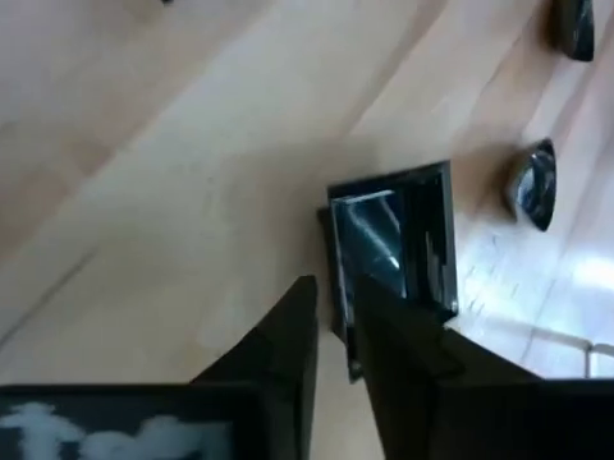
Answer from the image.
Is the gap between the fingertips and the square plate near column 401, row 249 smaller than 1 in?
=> no
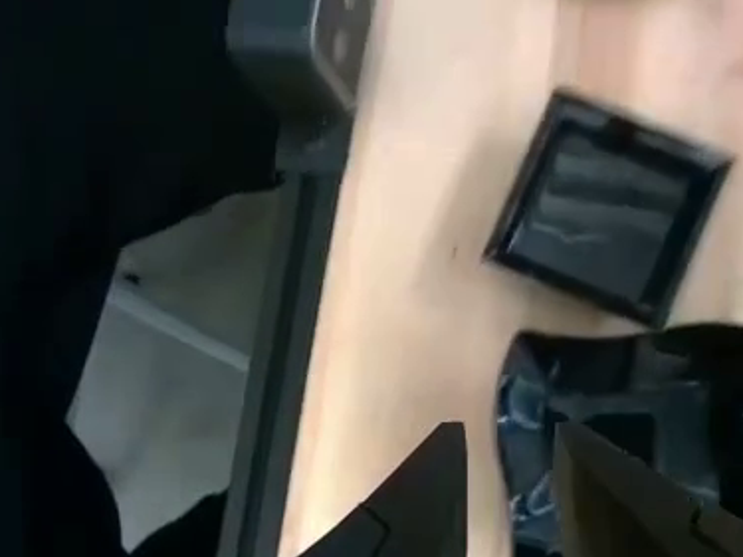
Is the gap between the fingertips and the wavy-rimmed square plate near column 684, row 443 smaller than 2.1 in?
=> no
